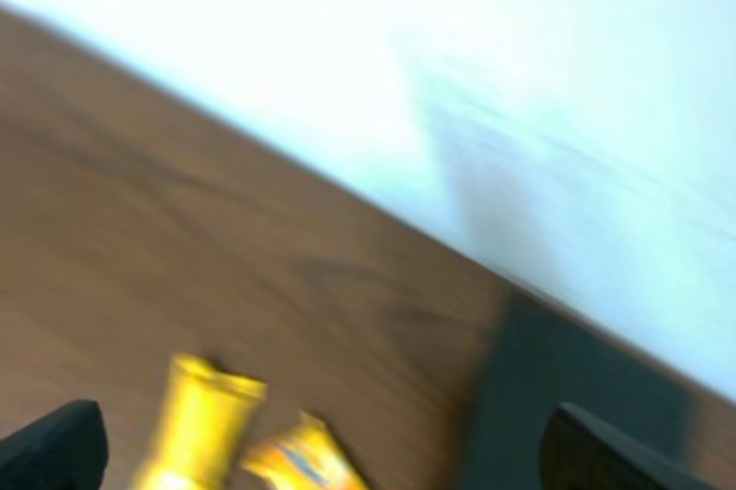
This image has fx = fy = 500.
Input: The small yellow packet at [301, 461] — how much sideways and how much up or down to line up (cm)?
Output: 1.4 centimeters to the left, then 23.2 centimeters down
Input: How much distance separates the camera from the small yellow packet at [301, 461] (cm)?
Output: Approx. 37.1 centimeters
